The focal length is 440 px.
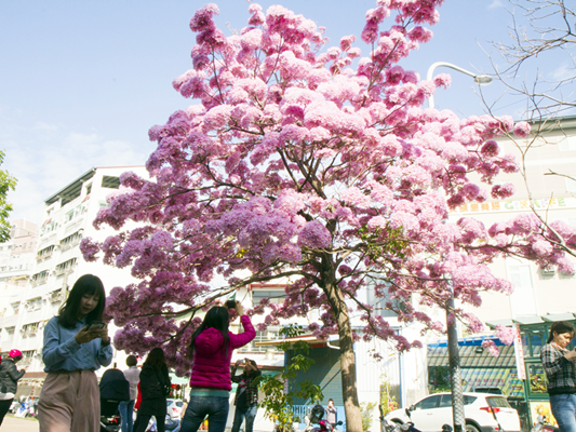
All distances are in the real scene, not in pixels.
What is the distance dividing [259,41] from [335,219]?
3574 mm

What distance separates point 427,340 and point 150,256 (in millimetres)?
20891

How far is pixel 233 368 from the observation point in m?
8.17

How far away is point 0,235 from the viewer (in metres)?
17.5

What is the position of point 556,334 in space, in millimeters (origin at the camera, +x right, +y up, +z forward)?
(2896, -1279, 4859)

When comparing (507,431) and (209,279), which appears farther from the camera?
(507,431)

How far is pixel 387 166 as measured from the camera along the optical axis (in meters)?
7.96

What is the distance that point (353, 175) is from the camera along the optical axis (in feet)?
29.0

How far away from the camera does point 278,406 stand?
6257 millimetres

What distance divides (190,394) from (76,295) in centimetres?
146

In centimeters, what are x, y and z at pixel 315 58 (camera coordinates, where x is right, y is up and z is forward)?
(56, 328, 927)

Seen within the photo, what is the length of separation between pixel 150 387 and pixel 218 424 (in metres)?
2.81

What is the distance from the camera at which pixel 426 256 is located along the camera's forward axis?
8778 millimetres

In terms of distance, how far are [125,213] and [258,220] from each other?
286 centimetres

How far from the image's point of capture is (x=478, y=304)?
7.73 meters

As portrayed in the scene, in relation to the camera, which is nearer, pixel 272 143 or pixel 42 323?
pixel 272 143

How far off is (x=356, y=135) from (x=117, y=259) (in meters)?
4.17

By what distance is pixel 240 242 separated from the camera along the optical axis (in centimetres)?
572

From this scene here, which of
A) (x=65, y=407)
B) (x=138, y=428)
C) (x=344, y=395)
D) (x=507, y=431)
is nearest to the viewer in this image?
(x=65, y=407)

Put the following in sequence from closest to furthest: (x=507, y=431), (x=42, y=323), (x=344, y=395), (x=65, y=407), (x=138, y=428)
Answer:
1. (x=65, y=407)
2. (x=138, y=428)
3. (x=344, y=395)
4. (x=507, y=431)
5. (x=42, y=323)

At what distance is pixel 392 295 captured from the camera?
987 cm

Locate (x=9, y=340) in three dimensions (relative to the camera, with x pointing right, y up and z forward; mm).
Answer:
(-32075, -14349, 50373)

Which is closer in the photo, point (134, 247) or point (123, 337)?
point (134, 247)
